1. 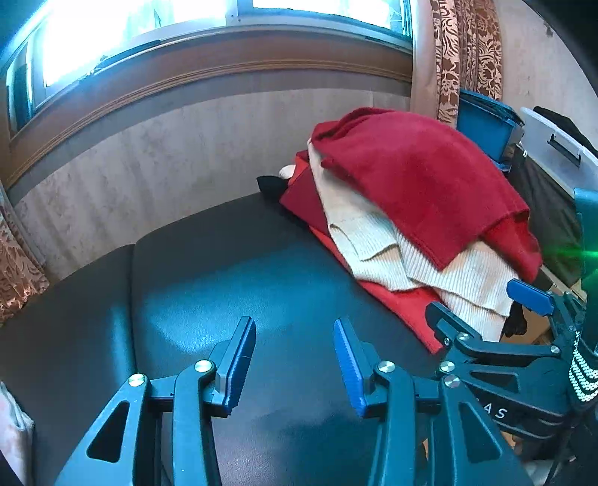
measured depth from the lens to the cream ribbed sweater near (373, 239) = 13 inches
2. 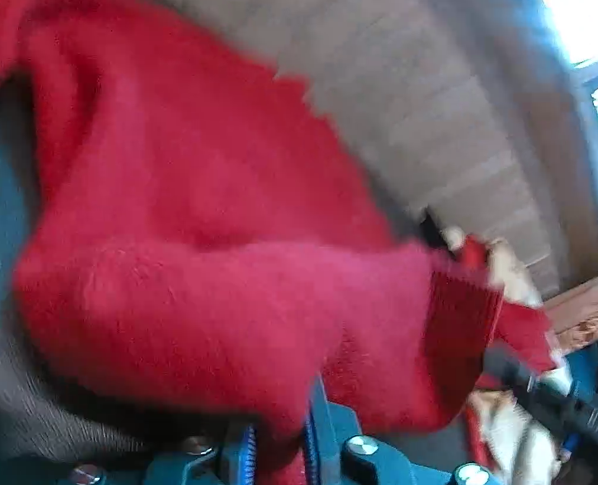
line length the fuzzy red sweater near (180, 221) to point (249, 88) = 9 inches
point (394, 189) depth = 31 inches
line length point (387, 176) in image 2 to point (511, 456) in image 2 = 23 inches
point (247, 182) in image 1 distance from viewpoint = 24 inches
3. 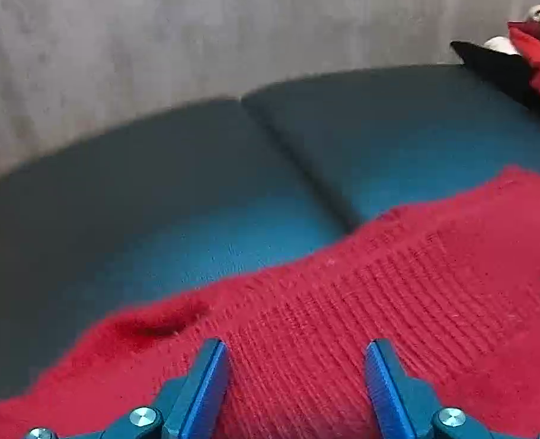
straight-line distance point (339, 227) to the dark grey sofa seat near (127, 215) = 6 inches
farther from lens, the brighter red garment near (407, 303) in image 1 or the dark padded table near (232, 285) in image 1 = The dark padded table
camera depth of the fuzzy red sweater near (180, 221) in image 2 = 8 inches
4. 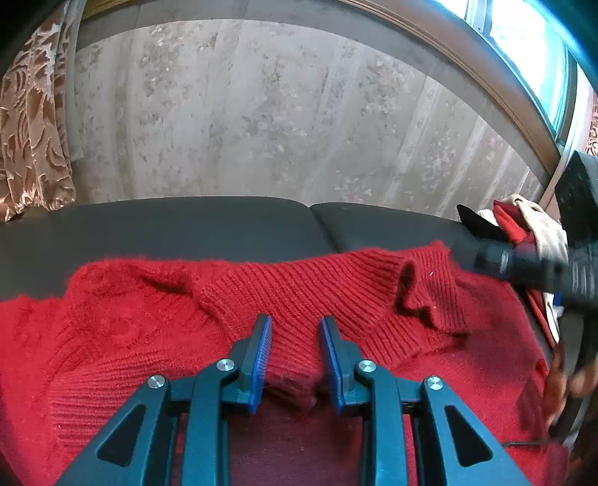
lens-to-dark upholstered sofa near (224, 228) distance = 8 inches
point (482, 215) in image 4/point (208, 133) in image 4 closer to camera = Point (208, 133) in image 4
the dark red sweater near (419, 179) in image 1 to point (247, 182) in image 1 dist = 19 inches
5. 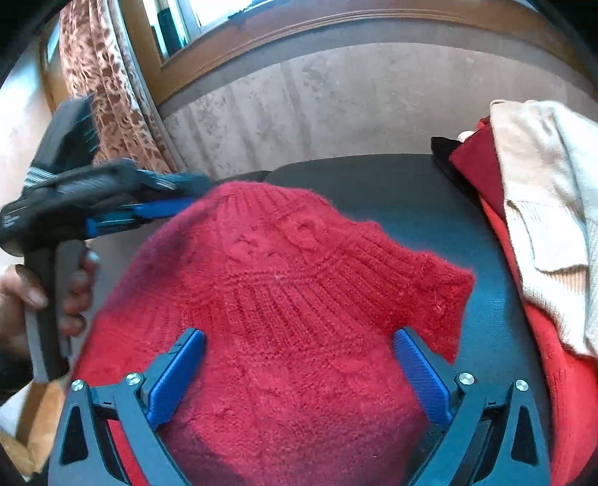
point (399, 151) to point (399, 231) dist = 14 inches
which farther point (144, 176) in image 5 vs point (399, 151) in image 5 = Point (399, 151) in image 5
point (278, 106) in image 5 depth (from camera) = 19 inches
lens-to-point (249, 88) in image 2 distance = 15 inches
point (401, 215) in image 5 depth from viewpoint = 10 inches
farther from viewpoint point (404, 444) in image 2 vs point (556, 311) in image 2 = Point (556, 311) in image 2
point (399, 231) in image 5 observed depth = 9 inches
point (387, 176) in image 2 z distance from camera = 30 inches
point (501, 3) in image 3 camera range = 20 inches
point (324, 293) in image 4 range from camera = 5 inches
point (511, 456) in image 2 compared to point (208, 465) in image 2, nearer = Point (208, 465) in image 2
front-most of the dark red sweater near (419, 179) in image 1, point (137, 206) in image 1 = The dark red sweater near (419, 179) in image 1
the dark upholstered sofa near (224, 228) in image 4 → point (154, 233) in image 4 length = 3 inches
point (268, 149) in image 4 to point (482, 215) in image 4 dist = 18 inches
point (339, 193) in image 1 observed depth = 15 inches
